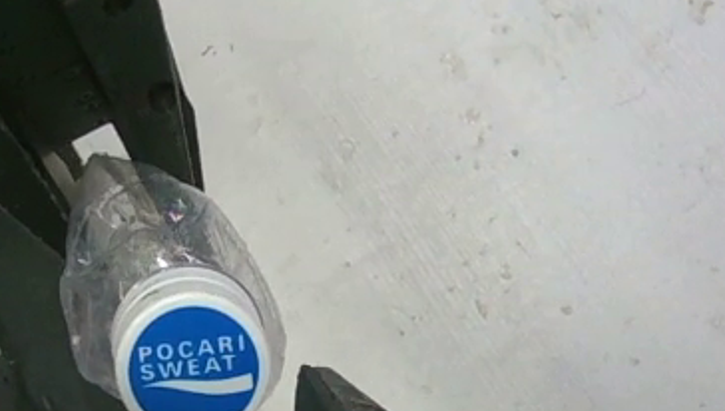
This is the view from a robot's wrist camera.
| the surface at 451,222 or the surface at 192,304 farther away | The surface at 451,222. |
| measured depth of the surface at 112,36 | 8.0 inches. |
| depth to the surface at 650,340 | 19.8 inches. |
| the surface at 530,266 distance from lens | 20.4 inches. |
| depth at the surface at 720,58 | 21.2 inches. |
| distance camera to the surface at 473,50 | 21.7 inches. |
